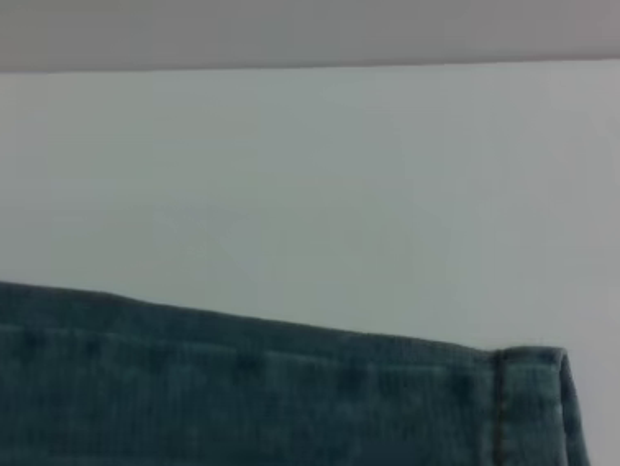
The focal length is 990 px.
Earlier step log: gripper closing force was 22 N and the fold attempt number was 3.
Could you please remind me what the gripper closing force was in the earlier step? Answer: 22 N
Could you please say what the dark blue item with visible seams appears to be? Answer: It appears to be a piece of denim clothing, such as a leg or sleeve.
In terms of distance to the camera, which is greater: point (174, 156) or point (364, 307)? Reply in plain English. Answer: Point (174, 156) lies farther out.
Could you figure out which of point (392, 22) and the stitched hem at (527, 422) is farther away? Reply in plain English. Answer: point (392, 22)
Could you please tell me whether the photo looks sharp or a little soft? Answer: It looks a little soft and blurry, without much fine detail.
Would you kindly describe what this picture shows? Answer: Part of a dark blue denim garment with a stitched end lies on a plain pale surface, with a greyish band along the top of the view.
